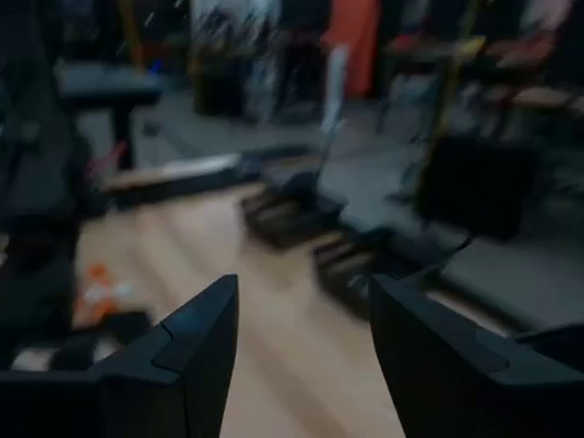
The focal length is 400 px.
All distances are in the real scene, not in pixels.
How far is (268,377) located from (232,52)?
4479mm

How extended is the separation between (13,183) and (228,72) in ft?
14.82

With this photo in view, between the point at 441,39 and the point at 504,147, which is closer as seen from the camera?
the point at 504,147

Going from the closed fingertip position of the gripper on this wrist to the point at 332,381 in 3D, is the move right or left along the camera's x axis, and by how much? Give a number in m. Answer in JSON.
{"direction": "right", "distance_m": 0.035}

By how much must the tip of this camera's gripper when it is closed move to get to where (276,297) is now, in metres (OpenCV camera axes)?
(-0.023, 0.079, 0.385)

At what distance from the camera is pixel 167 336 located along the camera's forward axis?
0.223ft

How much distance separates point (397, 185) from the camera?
3.02 metres

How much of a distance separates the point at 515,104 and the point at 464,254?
990 mm

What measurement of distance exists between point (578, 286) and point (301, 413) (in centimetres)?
219.0

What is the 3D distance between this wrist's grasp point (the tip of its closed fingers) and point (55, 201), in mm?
251

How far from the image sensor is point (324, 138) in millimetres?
3946

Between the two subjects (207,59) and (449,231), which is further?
(207,59)

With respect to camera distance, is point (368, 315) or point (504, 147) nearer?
point (368, 315)

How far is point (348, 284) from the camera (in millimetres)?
450

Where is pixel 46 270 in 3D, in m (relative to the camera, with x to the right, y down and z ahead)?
(-0.175, 0.037, 0.270)

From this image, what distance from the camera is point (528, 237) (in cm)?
246.7

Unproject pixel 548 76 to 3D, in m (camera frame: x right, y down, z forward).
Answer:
(1.553, -0.872, 2.508)

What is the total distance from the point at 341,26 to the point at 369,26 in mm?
291

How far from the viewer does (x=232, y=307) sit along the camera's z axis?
89mm

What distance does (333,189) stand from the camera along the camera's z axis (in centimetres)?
290.0

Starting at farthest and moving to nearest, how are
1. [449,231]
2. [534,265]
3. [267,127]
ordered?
[267,127], [449,231], [534,265]

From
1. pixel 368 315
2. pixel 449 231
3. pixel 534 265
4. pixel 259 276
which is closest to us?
pixel 368 315

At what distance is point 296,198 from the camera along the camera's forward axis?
0.71 m

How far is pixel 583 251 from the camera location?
2362mm

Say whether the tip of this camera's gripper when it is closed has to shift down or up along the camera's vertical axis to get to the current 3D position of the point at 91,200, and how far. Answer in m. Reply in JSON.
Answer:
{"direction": "up", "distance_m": 0.051}

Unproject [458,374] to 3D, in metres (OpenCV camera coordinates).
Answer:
(0.027, 0.025, 0.066)

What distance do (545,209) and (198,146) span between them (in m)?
2.61
